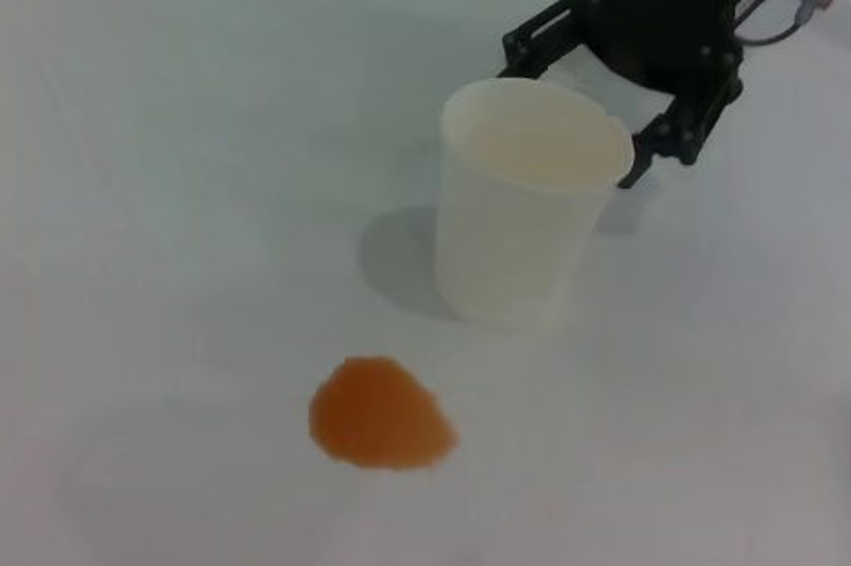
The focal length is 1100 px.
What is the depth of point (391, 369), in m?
0.415
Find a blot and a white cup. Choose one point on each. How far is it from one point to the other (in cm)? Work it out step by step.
Blot: pixel (374, 418), depth ≈ 39.5 cm
White cup: pixel (536, 158), depth ≈ 44.2 cm
Gap in the image plane ≈ 11.4 cm
Depth gap = 44.2 - 39.5 = 4.7 cm
Distance = √(gap in the image plane² + depth gap²) = √(11.4² + 4.7²) = 12.3 cm
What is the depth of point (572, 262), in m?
0.436
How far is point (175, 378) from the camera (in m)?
0.396
